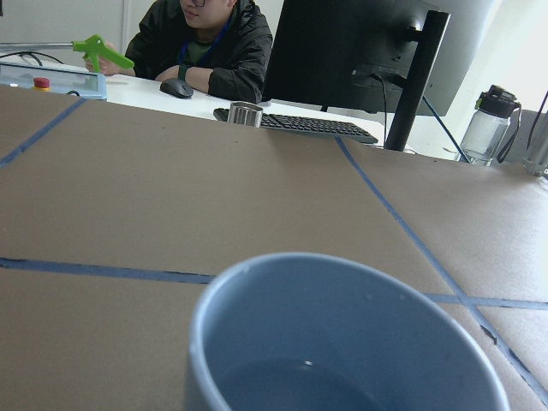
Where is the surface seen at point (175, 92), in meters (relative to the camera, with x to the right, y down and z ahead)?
(-0.283, -0.317, 1.121)

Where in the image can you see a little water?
(300,381)

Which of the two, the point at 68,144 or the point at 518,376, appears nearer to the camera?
the point at 518,376

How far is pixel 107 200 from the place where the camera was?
0.345 m

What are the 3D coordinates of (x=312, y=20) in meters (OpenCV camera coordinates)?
(0.062, -0.310, 0.666)

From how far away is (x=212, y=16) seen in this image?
1.182 metres

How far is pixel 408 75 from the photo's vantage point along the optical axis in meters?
0.758

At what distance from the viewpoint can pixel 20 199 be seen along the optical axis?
0.317 meters

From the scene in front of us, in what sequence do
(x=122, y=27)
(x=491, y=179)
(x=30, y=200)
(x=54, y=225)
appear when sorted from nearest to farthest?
1. (x=54, y=225)
2. (x=30, y=200)
3. (x=491, y=179)
4. (x=122, y=27)

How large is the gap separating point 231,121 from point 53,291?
48.6 centimetres

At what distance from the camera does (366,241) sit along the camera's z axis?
14.95 inches

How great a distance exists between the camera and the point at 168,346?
22.0 cm

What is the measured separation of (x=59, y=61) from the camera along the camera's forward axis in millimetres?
1160

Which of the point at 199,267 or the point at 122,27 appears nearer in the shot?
the point at 199,267

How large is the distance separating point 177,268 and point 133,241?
4.6 centimetres

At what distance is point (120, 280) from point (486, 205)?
50.1cm

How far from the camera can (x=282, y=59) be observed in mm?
681

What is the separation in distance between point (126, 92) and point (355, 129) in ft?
2.125
